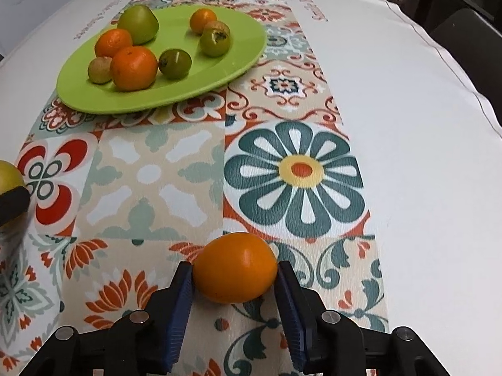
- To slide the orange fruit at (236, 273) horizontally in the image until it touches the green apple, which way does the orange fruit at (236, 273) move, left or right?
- left
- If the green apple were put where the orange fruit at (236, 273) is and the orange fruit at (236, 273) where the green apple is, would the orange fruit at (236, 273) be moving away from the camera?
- yes
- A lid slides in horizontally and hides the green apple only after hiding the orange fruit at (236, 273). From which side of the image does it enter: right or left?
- right
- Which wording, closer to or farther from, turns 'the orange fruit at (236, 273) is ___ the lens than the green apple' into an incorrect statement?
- farther from
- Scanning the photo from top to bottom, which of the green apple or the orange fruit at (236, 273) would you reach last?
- the orange fruit
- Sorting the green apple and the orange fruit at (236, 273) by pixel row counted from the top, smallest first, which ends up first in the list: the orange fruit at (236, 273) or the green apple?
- the green apple
